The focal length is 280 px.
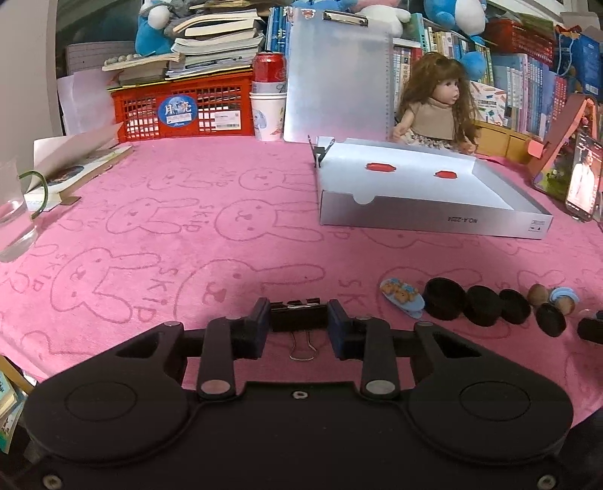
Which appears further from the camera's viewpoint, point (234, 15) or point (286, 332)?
point (234, 15)

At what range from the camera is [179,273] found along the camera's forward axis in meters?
0.203

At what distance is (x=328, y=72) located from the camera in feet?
1.652

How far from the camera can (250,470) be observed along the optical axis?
0.036 m

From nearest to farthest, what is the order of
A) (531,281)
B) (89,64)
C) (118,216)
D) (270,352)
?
(270,352), (531,281), (118,216), (89,64)

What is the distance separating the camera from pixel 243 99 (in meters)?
0.545

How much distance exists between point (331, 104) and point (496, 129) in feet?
1.408

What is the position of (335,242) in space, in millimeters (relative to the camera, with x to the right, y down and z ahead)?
(31, 4, 245)

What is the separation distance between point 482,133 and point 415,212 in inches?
20.03

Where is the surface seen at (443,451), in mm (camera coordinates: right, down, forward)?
(28, 41, 37)

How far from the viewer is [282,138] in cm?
54.9

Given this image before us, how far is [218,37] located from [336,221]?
50.2cm

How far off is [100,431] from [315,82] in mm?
590

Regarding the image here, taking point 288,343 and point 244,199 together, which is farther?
point 244,199

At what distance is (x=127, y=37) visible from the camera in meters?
0.524

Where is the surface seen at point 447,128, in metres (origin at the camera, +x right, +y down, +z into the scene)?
(0.307, -0.225, 0.494)

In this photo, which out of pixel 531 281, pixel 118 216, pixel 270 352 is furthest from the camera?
pixel 118 216

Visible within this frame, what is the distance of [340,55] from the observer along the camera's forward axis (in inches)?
19.54

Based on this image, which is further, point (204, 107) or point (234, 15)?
point (204, 107)

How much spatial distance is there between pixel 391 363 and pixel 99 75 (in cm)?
76.3

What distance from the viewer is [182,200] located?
30.5 centimetres

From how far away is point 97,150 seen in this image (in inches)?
17.48

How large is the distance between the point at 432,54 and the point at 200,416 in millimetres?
632
